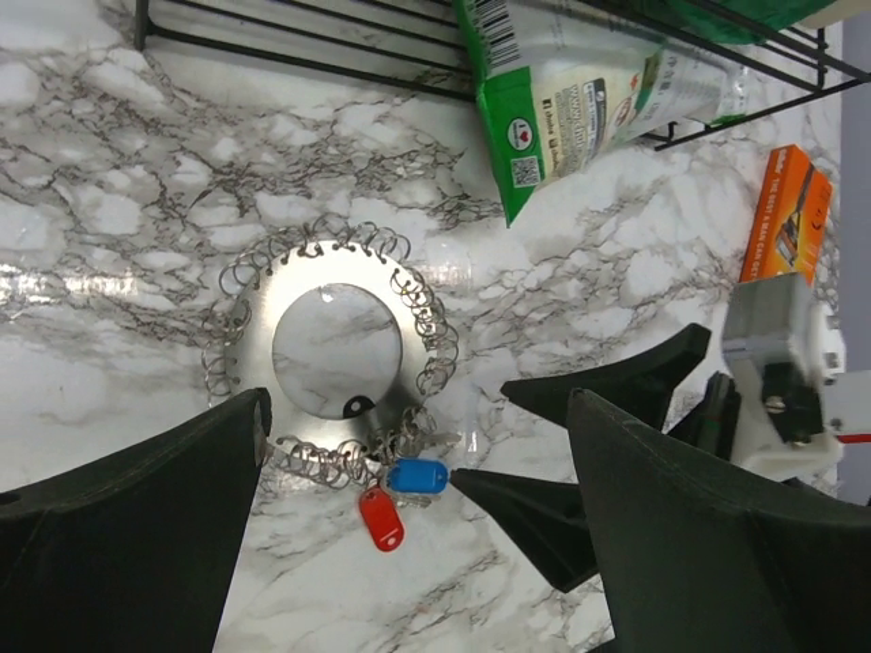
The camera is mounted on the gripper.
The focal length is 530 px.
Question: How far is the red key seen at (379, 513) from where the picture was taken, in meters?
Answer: 0.353m.

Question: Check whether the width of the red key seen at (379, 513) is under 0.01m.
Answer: No.

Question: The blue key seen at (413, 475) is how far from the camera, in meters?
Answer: 0.362m.

